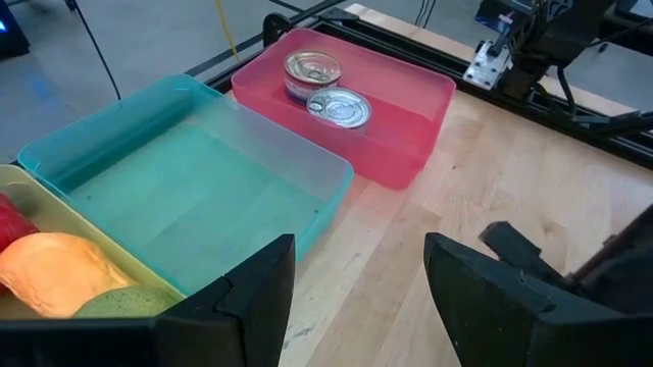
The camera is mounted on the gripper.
<question>distance left right from fingers to the can near (313, 70)? Use a full sentence.</question>
<answer>The left-right offset of the can near (313, 70) with respect to the end effector is 3.3 cm left.</answer>
<question>Which way, and how far, should the hand shift sideways to be centered on the teal bin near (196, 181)? Use a full sentence.</question>
<answer>Measured sideways from the fingers, the position of the teal bin is 16.1 cm left.</answer>
<question>gripper has to go right for the yellow tray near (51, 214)? Return a boolean.</question>
<answer>False</answer>
